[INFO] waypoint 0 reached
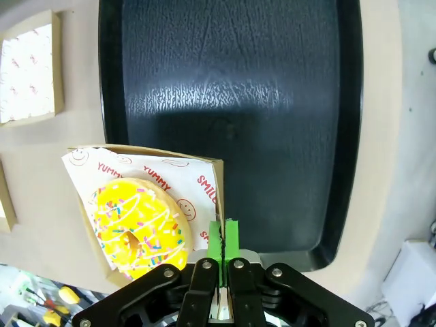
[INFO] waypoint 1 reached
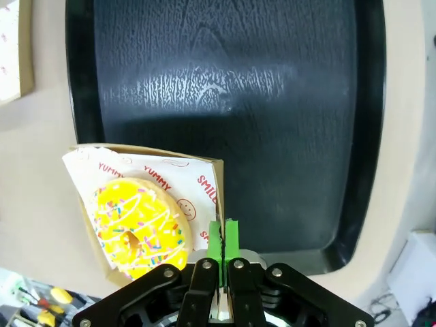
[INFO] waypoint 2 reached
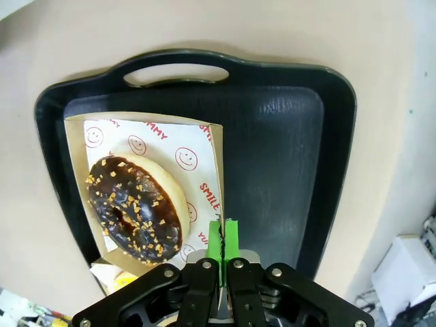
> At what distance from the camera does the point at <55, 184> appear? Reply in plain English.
In this image, the depth of the point at <55, 184> is roughly 0.221 m.
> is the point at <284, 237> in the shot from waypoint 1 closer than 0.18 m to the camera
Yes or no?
no
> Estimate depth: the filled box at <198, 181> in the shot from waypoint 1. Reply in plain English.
The depth of the filled box at <198, 181> in the shot from waypoint 1 is 0.152 m.
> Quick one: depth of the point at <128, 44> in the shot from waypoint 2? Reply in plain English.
The photo places the point at <128, 44> in the shot from waypoint 2 at a depth of 0.185 m.
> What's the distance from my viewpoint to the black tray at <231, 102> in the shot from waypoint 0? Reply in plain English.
The distance from the camera to the black tray at <231, 102> in the shot from waypoint 0 is 0.266 m.
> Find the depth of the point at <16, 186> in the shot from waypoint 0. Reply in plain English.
The camera is separated from the point at <16, 186> in the shot from waypoint 0 by 0.331 m.
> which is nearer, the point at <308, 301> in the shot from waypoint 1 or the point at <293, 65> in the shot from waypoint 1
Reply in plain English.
Of the point at <293, 65> in the shot from waypoint 1 and the point at <308, 301> in the shot from waypoint 1, the one nearer the lens is the point at <308, 301> in the shot from waypoint 1.
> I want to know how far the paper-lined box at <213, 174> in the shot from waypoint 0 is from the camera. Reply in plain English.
The scene depth at the paper-lined box at <213, 174> in the shot from waypoint 0 is 0.146 m.
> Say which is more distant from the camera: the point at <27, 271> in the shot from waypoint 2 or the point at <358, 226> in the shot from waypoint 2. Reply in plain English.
Comparing the point at <27, 271> in the shot from waypoint 2 with the point at <358, 226> in the shot from waypoint 2, the object at greater depth is the point at <27, 271> in the shot from waypoint 2.
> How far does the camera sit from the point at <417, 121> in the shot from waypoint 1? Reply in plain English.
Relative to the camera, the point at <417, 121> in the shot from waypoint 1 sits at a depth of 0.213 m.
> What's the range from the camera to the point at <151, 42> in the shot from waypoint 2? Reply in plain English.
The point at <151, 42> in the shot from waypoint 2 lies at roughly 0.185 m from the camera.
